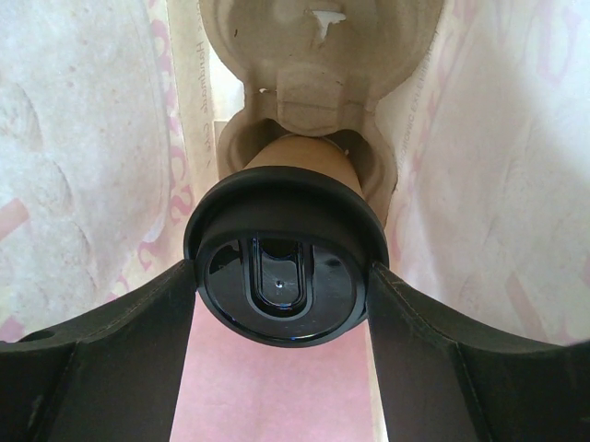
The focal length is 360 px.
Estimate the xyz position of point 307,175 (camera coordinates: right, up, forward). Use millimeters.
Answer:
(4, 19, 138)

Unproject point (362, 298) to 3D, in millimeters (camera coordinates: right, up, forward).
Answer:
(26, -29, 143)

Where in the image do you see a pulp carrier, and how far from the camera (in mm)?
[313, 55], 204 mm

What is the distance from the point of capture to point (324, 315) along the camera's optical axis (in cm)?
15.1

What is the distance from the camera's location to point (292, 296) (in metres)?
0.150

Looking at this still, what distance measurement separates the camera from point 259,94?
0.221 meters

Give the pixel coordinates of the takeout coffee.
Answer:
(300, 157)

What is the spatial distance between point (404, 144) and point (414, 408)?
0.549 ft

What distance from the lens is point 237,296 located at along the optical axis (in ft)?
0.494

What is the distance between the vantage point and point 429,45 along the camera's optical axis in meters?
0.188

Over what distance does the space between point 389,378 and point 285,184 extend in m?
0.076

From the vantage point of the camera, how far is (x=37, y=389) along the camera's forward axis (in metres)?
0.057

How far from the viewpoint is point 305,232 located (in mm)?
126

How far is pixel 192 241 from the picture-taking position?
0.151m

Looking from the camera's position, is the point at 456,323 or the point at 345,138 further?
the point at 345,138

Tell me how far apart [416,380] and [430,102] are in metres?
0.161

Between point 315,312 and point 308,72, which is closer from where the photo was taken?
point 315,312

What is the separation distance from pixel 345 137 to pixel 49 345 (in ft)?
0.653

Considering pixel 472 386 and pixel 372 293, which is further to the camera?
pixel 372 293
